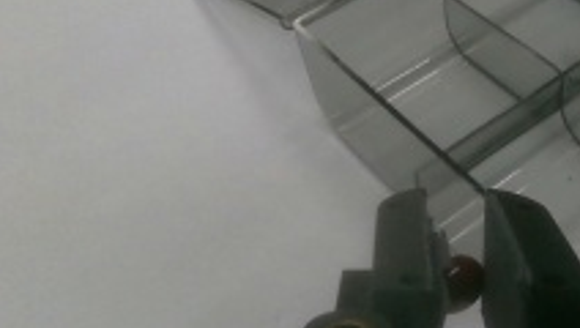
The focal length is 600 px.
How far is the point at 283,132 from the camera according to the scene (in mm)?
226

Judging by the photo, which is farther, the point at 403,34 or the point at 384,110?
the point at 403,34

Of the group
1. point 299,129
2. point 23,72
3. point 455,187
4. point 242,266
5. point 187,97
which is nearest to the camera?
point 455,187

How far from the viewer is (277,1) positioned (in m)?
0.278

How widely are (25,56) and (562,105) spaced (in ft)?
0.748

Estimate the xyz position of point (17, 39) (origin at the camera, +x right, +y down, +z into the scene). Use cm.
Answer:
(-12.0, -5.5, 29.6)

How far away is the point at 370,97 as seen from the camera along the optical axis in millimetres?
166

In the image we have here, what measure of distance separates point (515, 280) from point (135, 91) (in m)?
0.208

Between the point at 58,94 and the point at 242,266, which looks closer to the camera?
the point at 242,266

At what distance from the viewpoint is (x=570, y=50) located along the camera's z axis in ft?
0.722

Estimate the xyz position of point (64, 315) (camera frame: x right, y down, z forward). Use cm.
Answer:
(-6.9, 4.8, 19.7)

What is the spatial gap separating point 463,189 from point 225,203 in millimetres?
92

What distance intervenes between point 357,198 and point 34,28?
7.23 inches

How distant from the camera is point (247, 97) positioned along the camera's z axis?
0.242m

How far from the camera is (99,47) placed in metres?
0.280

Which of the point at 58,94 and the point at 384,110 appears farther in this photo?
the point at 58,94

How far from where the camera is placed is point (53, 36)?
292 millimetres

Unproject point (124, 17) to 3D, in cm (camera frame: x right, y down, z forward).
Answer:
(-7.3, -6.6, 29.1)

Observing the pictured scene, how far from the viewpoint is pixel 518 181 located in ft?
0.620

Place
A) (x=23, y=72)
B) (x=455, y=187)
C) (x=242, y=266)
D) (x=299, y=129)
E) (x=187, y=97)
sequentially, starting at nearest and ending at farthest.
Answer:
(x=455, y=187) → (x=242, y=266) → (x=299, y=129) → (x=187, y=97) → (x=23, y=72)

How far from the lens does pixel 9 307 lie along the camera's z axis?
20.3 cm

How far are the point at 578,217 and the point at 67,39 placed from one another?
0.231 m

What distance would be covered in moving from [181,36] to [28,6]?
8.6cm
